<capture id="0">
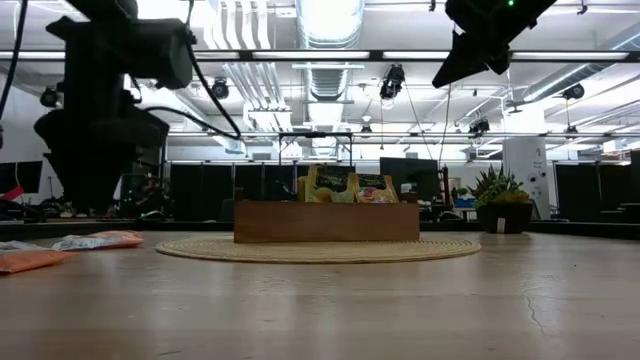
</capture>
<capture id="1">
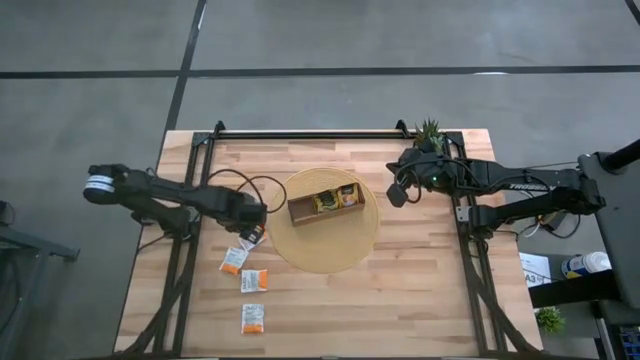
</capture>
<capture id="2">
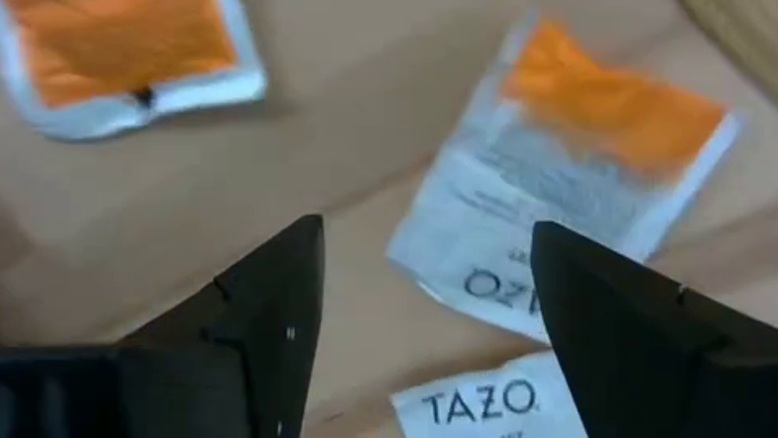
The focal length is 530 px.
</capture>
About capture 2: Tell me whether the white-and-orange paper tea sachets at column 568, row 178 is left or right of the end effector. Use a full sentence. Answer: Relative to my fingers, the white-and-orange paper tea sachets at column 568, row 178 is on my right.
